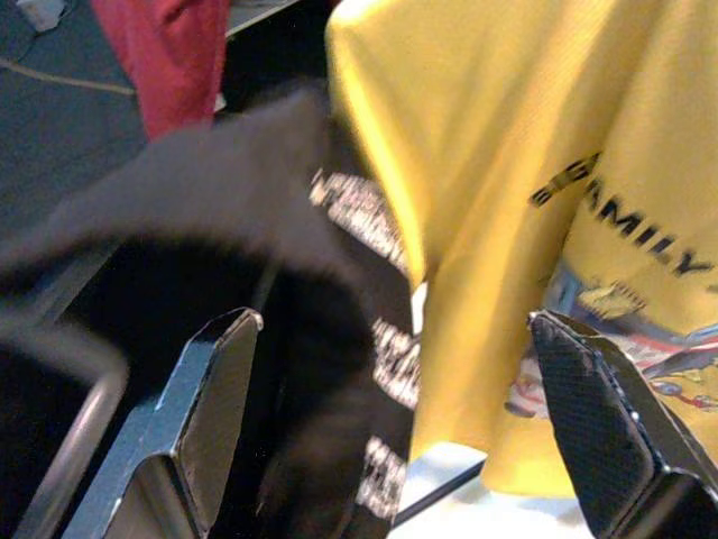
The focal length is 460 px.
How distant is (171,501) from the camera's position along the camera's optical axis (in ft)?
0.225

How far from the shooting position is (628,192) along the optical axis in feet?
0.635

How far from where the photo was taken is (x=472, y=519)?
75.3 cm

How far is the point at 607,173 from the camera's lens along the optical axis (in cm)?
19.6

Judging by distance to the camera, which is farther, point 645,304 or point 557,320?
point 645,304

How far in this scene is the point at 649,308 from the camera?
0.225 metres

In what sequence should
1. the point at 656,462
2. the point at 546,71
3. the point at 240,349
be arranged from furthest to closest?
the point at 546,71 → the point at 240,349 → the point at 656,462

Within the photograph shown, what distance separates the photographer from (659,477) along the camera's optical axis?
66 mm

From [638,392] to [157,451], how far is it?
78mm

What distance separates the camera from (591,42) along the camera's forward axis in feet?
0.579

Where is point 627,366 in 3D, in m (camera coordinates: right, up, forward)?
(0.049, -0.019, 0.083)

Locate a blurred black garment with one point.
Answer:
[279, 280]

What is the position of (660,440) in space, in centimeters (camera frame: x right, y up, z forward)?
(4.5, -2.6, 6.8)

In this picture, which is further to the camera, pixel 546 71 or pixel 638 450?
pixel 546 71

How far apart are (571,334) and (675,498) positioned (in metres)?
0.034

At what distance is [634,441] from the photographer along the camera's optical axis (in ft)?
0.232

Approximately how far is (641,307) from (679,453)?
0.184m
